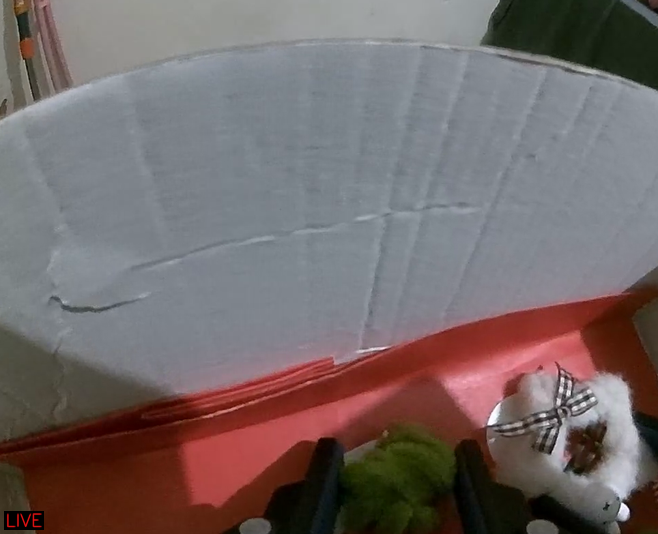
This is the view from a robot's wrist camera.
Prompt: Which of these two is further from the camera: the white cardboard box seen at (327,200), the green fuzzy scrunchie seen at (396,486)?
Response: The green fuzzy scrunchie

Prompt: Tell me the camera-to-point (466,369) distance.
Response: ~13.6 centimetres

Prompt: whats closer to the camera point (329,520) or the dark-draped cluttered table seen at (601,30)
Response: Point (329,520)

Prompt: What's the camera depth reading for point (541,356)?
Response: ~14.1 centimetres

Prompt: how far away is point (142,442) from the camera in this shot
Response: ~10.9 centimetres

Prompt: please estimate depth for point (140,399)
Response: ~9.8 centimetres

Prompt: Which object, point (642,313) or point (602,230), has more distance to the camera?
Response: Point (642,313)

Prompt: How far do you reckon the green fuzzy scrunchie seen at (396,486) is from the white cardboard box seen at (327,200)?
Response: ~7.2 centimetres

